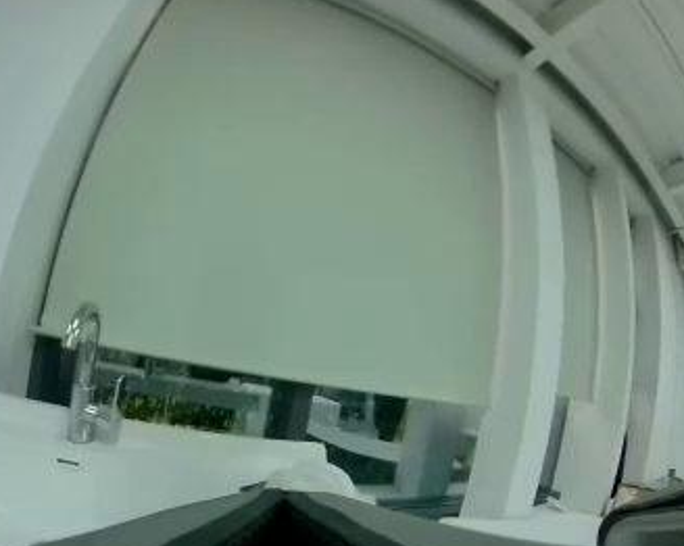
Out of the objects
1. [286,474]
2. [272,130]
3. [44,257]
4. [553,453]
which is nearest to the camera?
[286,474]

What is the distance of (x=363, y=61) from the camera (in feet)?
4.063

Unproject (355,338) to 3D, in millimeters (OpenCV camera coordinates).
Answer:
(44, 199, 952)

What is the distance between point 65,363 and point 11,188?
527 mm

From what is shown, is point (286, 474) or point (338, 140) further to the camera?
point (338, 140)

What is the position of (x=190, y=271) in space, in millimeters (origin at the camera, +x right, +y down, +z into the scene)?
(-396, -13, 774)

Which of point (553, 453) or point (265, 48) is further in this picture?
point (553, 453)

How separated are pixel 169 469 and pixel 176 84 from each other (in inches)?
42.59

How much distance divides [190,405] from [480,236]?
1.390 m

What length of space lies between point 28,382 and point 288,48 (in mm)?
1398

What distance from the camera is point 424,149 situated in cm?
126.1

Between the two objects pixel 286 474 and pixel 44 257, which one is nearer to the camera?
pixel 286 474

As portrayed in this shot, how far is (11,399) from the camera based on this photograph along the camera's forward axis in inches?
14.80

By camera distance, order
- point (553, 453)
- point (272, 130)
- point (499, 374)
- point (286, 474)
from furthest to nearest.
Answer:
point (553, 453)
point (499, 374)
point (272, 130)
point (286, 474)

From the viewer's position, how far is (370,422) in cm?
149.1

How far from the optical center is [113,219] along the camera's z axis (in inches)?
27.94

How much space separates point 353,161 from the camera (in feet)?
3.567

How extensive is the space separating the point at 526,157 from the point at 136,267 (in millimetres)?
1632

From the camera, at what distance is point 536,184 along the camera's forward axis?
4.414ft

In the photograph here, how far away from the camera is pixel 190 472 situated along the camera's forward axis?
431 millimetres

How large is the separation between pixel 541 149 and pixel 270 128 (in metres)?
1.276

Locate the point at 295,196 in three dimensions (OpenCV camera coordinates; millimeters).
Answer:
(-137, -234, 959)

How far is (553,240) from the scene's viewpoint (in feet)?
4.329
